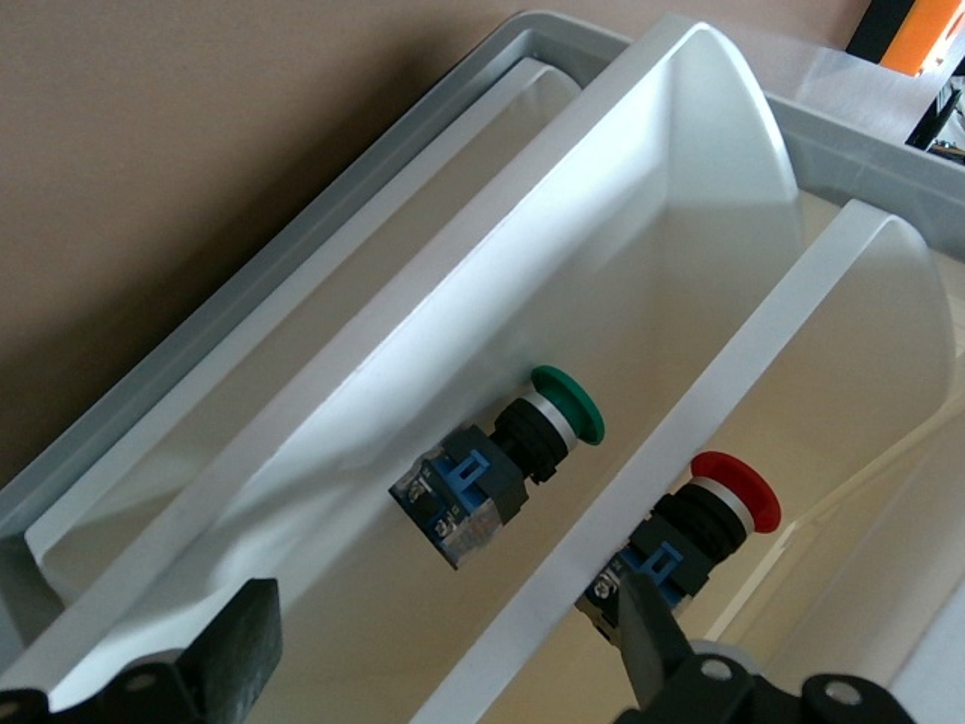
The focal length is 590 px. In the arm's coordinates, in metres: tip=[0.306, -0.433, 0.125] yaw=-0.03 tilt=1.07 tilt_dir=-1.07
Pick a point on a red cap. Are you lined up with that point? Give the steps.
Red cap: pixel (718, 466)
Going straight down, the gripper lands at: (364, 494)
Offset right in the image ≈ 0.105 m
Offset up in the image ≈ -0.029 m (as if seen from straight overhead; perspective puts the point's pixel above the landing spot)
Image right, in the arm's axes = (cos(yaw), sin(yaw)) = (cos(-0.03), sin(-0.03)) = (1.000, -0.030)
Image up, in the arm's axes = (-sin(yaw), cos(yaw)) = (0.030, 1.000)
Move = offset right × image right + offset up × image up = 0.105 × (1.000, -0.030) + (-0.029) × (0.030, 1.000) = (0.104, -0.032) m
Goal = tip + move = (0.306, -0.433) + (0.104, -0.032) = (0.410, -0.465) m
Length of the move = √(0.104² + (-0.032)²) = 0.109 m
Lined up (within 0.02 m)? 0.109 ≥ 0.02, so no
